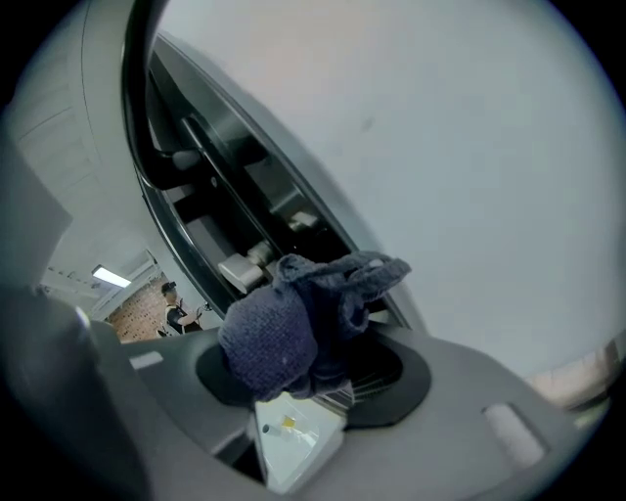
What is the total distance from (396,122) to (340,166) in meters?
0.03

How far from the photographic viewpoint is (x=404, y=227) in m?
0.07

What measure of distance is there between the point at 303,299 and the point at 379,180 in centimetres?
7.2

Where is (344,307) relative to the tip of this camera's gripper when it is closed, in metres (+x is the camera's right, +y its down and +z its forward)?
(0.023, -0.021, -0.035)

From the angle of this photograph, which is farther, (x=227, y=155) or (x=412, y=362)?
(x=227, y=155)

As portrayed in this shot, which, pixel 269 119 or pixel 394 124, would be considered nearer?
pixel 394 124

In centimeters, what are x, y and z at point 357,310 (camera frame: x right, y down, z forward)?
(2.4, 3.5, 7.4)

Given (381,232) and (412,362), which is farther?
(381,232)

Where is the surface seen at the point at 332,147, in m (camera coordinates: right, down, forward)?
(0.010, -0.051, 0.069)

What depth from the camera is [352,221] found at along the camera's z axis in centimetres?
8.2

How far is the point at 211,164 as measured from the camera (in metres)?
0.10

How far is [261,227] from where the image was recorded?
0.359 feet

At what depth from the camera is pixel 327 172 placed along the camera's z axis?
0.08 metres

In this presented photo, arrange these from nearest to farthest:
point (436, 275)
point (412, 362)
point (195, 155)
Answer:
point (412, 362)
point (436, 275)
point (195, 155)

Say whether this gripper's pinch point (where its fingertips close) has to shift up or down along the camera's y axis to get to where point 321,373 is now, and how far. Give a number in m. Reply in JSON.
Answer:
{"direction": "down", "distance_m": 0.024}

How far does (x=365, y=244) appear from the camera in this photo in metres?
0.09

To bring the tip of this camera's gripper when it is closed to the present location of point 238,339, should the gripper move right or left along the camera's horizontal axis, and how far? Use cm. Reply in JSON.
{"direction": "left", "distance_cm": 2.8}

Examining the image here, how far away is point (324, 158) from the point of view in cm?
7.3

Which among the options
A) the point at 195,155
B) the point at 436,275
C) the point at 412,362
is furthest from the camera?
the point at 195,155

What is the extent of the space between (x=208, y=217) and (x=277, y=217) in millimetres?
65

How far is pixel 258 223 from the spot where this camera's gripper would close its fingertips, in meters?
0.08

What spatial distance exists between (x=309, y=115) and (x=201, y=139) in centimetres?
10.9

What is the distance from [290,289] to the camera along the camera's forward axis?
7.6cm

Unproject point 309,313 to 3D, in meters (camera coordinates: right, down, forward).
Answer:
(-0.002, 0.037, 0.076)

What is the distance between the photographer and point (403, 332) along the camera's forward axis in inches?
2.65

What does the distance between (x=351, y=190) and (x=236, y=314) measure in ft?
0.29

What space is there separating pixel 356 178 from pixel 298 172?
3.3cm
